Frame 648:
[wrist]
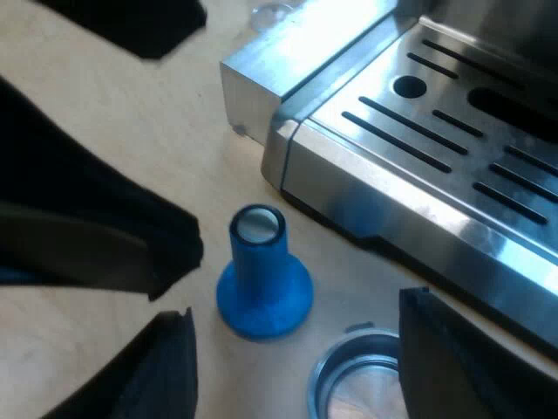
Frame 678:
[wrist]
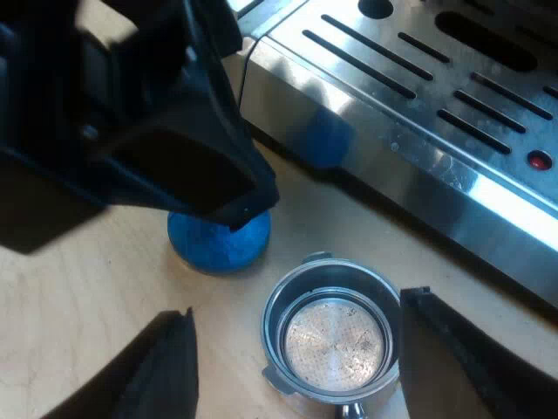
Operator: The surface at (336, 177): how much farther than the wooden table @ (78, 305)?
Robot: approximately 0.044 m
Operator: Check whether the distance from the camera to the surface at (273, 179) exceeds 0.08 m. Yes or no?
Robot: yes
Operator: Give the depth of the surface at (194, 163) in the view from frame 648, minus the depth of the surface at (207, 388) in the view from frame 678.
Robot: 0.112 m
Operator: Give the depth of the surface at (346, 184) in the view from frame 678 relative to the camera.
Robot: approximately 0.290 m
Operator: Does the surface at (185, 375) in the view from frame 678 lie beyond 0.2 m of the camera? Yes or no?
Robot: no
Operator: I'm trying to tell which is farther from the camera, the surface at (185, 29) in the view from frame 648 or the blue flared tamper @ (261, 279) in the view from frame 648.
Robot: the blue flared tamper @ (261, 279) in the view from frame 648
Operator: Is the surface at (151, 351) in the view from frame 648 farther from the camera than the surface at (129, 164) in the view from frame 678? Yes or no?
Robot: no
